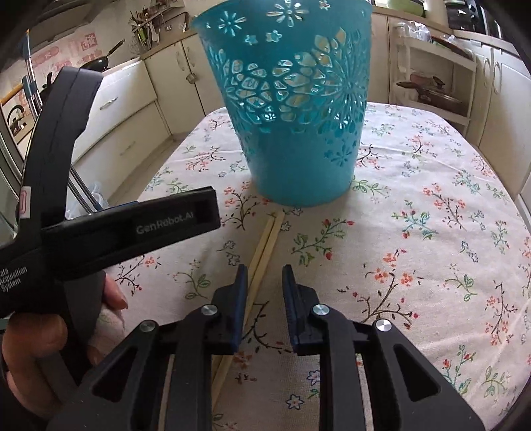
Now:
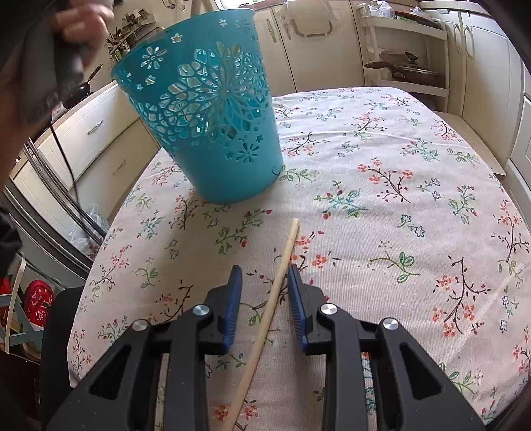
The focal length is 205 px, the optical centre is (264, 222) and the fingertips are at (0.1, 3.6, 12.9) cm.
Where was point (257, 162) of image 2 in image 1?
[343, 168]
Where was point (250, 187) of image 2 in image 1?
[327, 193]
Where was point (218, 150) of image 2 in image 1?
[318, 146]
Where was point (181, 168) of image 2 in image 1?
[249, 155]
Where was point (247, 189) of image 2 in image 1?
[324, 194]
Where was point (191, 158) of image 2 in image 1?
[278, 147]
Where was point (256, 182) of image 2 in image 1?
[335, 189]
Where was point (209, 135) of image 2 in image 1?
[318, 127]
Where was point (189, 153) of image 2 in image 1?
[280, 140]
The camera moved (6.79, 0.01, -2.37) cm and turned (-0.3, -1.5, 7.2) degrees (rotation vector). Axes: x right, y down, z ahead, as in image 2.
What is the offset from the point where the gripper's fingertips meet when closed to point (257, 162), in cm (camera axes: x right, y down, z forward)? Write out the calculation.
Same point in image 1: (343, 168)
Lens distortion: too large to triangulate
Depth by eye ≈ 17.0 cm
Right of the camera ≈ -0.7 cm
Down from the camera ≈ -5.1 cm
Offset = (right, down, depth) - fingertips = (-0.7, -5.1, 17.0) - (0.1, 3.6, 12.9) = (-0.8, -8.7, 4.1) cm
Is that point where the fingertips would close? no
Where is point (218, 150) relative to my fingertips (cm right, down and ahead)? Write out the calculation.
Same point in image 1: (318, 146)
Lens distortion: small
Corrected for the turn = (318, 146) rotated by (0.3, 1.5, -7.2) degrees = (314, 138)
Parallax in x = 314 - 218 = 96 px
Pixels from centre = 314 - 264 = 50 px
Depth = (focal length * move right - pixels from centre * move ahead) / parallax = (205 * 6.79 - 50 * (-2.37)) / 96 = (1391.95 - (-118.5)) / 96 = 1510.45 / 96 = 15.7 cm
Right of the camera ≈ -3.8 cm
Down from the camera ≈ -5.9 cm
Offset = (right, down, depth) - fingertips = (-3.8, -5.9, 15.7) - (0.1, 3.6, 12.9) = (-3.9, -9.5, 2.8) cm
Is that point where the fingertips would close? no
